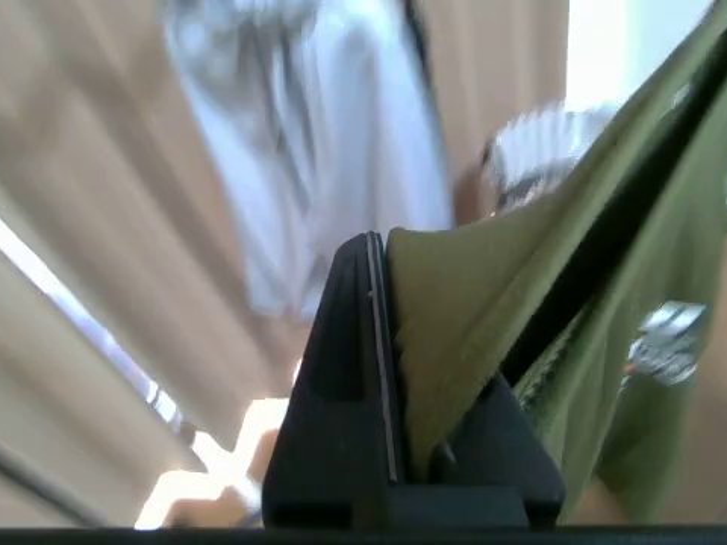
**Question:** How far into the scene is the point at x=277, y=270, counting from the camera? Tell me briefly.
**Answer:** Estimated at 33.3 inches.

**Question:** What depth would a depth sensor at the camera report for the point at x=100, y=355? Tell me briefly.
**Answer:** Around 37.3 inches.

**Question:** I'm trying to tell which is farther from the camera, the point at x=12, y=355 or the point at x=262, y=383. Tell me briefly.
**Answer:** The point at x=262, y=383.

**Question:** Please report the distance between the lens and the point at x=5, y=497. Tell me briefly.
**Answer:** It's about 37.6 inches away.

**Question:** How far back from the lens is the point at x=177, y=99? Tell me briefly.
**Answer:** Around 32.9 inches.

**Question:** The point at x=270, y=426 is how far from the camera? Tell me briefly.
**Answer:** 47.4 inches, roughly.

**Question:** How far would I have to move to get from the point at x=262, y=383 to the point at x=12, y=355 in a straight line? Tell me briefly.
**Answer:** roughly 21.3 inches

